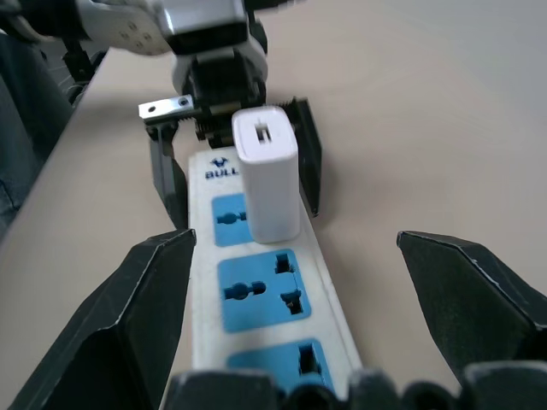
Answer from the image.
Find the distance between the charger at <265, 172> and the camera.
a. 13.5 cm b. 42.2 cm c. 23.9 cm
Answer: a. 13.5 cm
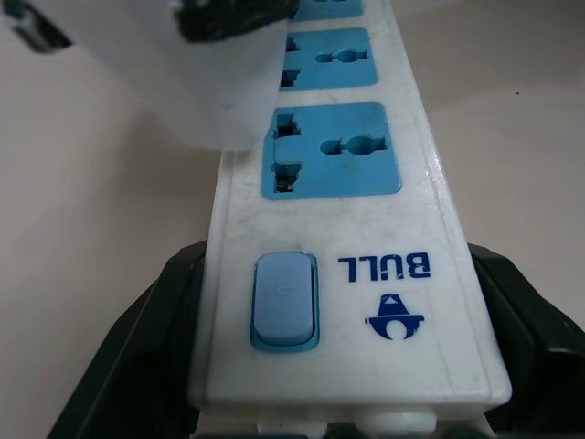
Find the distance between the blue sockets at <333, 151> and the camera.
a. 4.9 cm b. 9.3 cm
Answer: b. 9.3 cm
